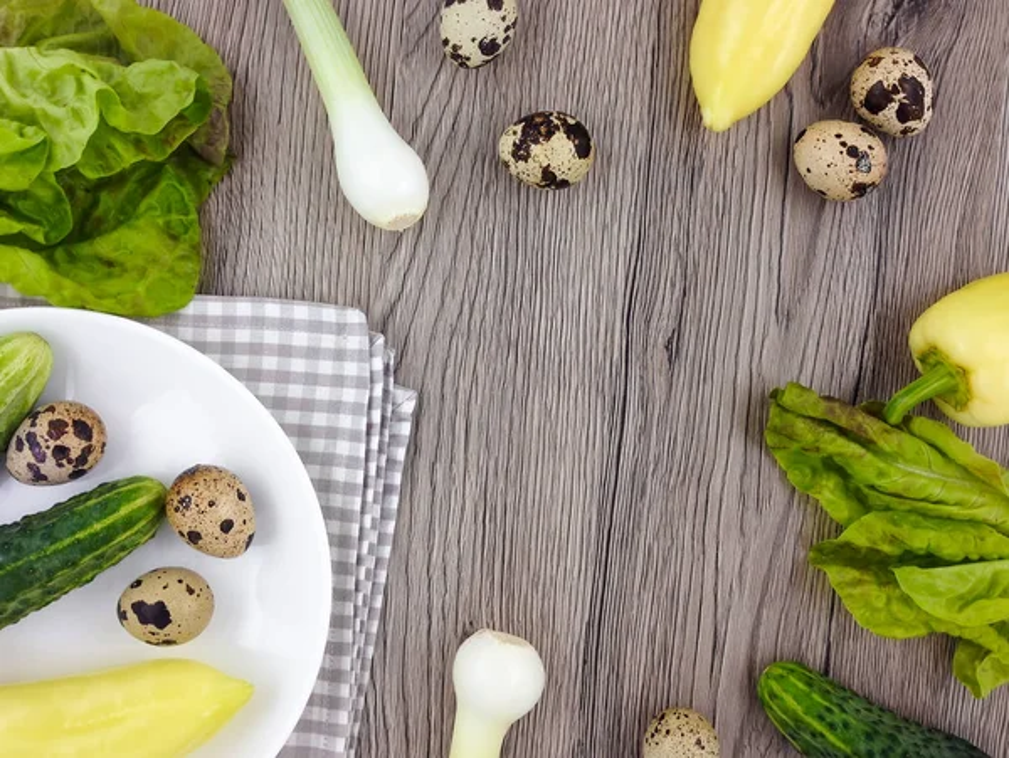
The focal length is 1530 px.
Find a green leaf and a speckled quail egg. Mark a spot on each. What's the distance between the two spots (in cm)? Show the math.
Green leaf: at (875, 595), depth ~ 53.6 cm
Speckled quail egg: at (167, 607), depth ~ 49.7 cm
Offset across the image ~ 24.0 cm
Depth offset = 53.6 - 49.7 = 3.9 cm
Straight-line distance = sqrt(offset across the image**2 + depth offset**2) = sqrt(24.0**2 + 3.9**2) = 24.3 cm
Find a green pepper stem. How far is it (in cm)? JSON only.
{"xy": [922, 392], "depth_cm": 52.5}
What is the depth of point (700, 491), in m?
0.551
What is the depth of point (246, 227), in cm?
55.2
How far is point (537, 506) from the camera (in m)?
0.551
